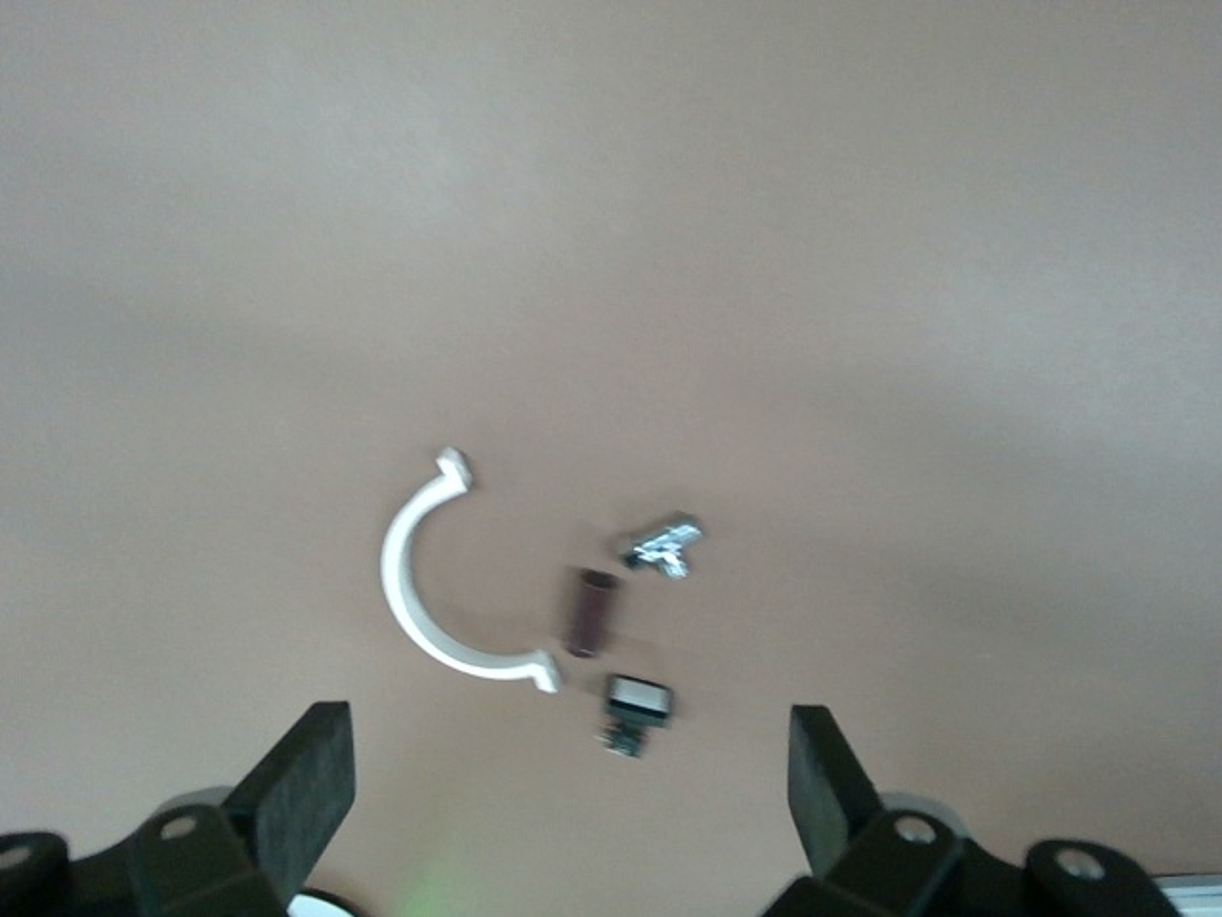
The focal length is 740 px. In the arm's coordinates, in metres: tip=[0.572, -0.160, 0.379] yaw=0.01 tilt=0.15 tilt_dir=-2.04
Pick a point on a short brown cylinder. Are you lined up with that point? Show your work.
Short brown cylinder: pixel (596, 587)
Spot straight below the gripper: (638, 437)
Error right in the image ~ -0.031 m
Error up in the image ~ -0.108 m
Image right, in the arm's axes = (cos(yaw), sin(yaw)) = (cos(0.01), sin(0.01)) = (1.000, 0.010)
Image up, in the arm's axes = (-sin(yaw), cos(yaw)) = (-0.010, 1.000)
Move = error right * image right + error up * image up = -0.031 * (1.000, 0.010) + (-0.108) * (-0.010, 1.000) = (-0.030, -0.108) m
Goal = tip + move = (0.572, -0.160) + (-0.030, -0.108) = (0.542, -0.268) m
Distance to move = sqrt((-0.030)**2 + (-0.108)**2) = 0.112 m
Lined up (within 0.02 m)? 0.112 >= 0.02, so no
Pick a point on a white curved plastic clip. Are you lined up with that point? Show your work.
White curved plastic clip: pixel (537, 663)
Spot straight below the gripper: (638, 437)
Error right in the image ~ -0.080 m
Error up in the image ~ -0.175 m
Image right, in the arm's axes = (cos(yaw), sin(yaw)) = (cos(0.01), sin(0.01)) = (1.000, 0.010)
Image up, in the arm's axes = (-sin(yaw), cos(yaw)) = (-0.010, 1.000)
Move = error right * image right + error up * image up = -0.080 * (1.000, 0.010) + (-0.175) * (-0.010, 1.000) = (-0.078, -0.176) m
Goal = tip + move = (0.572, -0.160) + (-0.078, -0.176) = (0.494, -0.336) m
Distance to move = sqrt((-0.078)**2 + (-0.176)**2) = 0.193 m
Lined up (within 0.02 m)? 0.193 >= 0.02, so no
